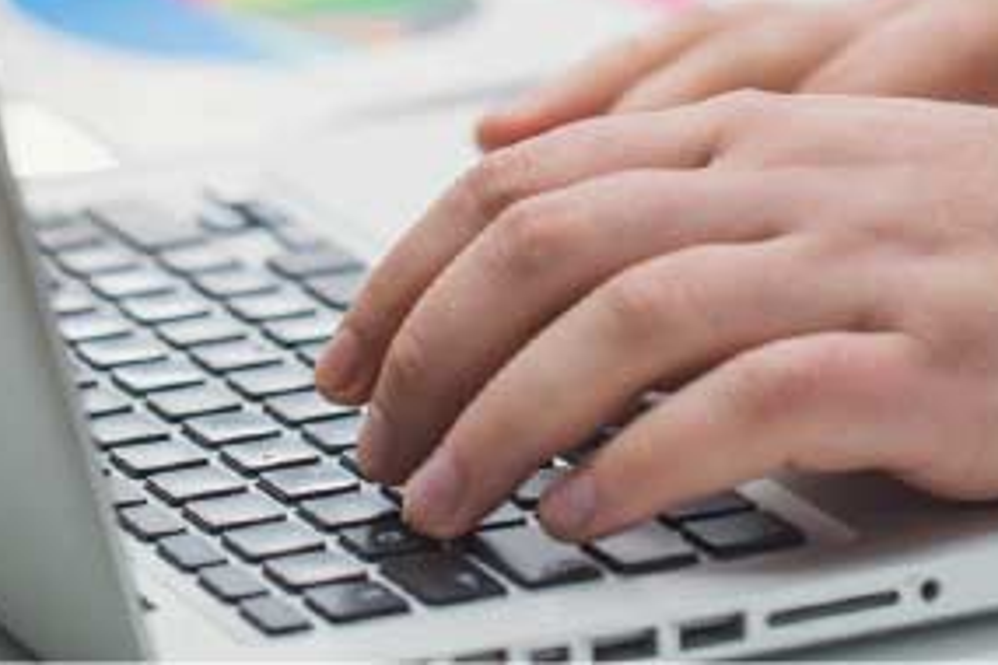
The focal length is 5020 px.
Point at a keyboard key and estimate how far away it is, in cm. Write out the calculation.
Position in the image: (744, 533)
Edges: (684, 533), (803, 537)
Size in the image = √((803 - 684)² + (537 - 533)²) = 119 px
True size ≈ 2.1 cm
Depth = focal length · true size / size in the image = 5020 · 2.1 / 119 = 88.6 cm
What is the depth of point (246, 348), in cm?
95.1
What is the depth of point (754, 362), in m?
0.872
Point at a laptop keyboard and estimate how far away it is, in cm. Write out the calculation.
Position in the image: (278, 446)
Edges: (33, 229), (796, 544)
Size in the image = √((796 - 33)² + (544 - 229)²) = 825 px
True size ≈ 15.1 cm
Depth = focal length · true size / size in the image = 5020 · 15.1 / 825 = 91.9 cm
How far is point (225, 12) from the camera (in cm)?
117.4
